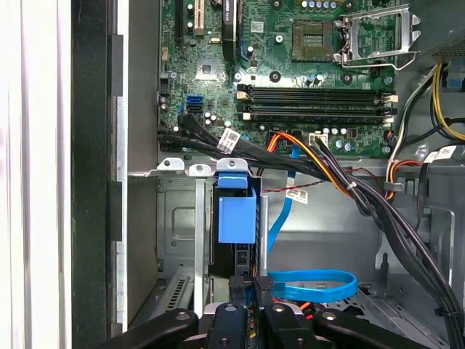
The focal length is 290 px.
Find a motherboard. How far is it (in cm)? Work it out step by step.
Position in the image: (254, 67)
Opposite edges: (160, 78), (394, 78)
Span in pixels = 394 − 160 = 234 px
True span ≈ 24.2 cm
Distance from the camera = focal length × true span / span in pixels = 290 × 24.2 / 234 = 30.0 cm
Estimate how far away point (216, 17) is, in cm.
29.7
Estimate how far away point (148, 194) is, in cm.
27.7
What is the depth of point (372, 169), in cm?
30.9
